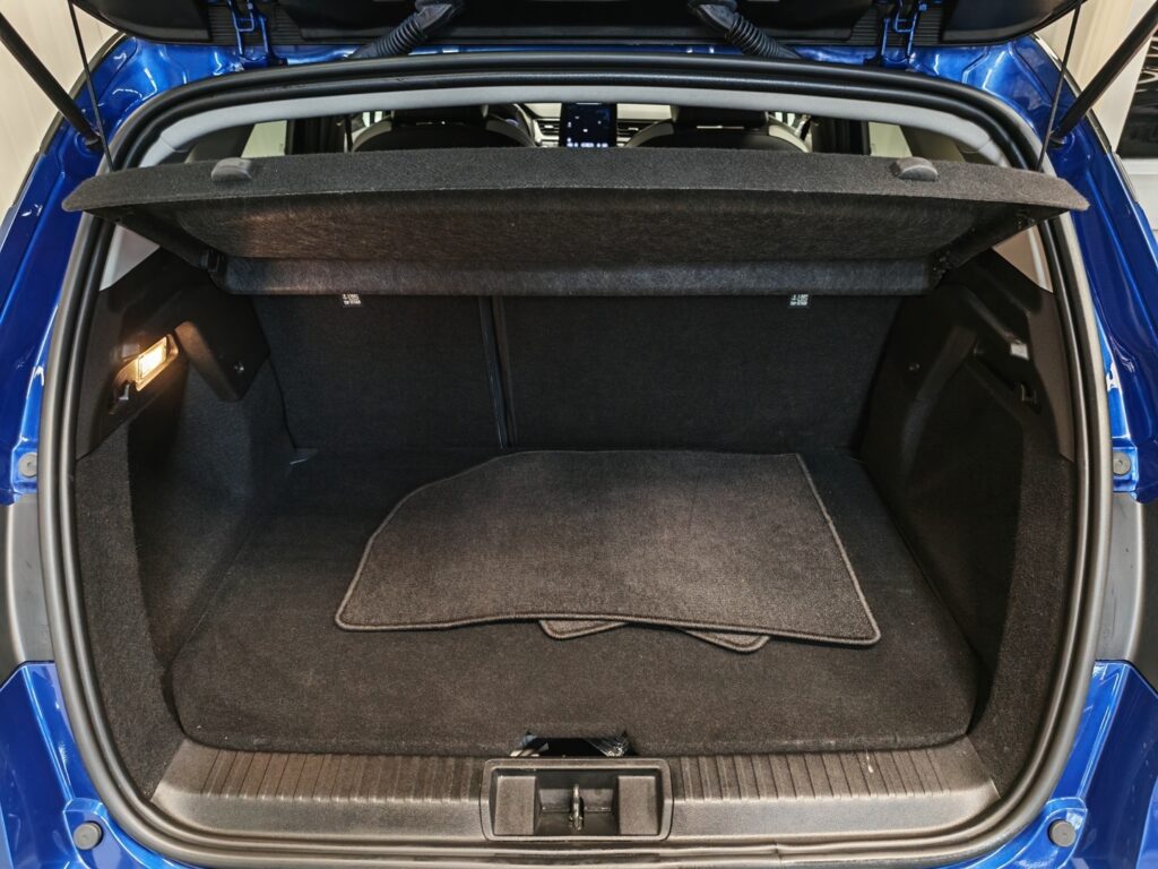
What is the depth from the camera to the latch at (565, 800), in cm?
82.8
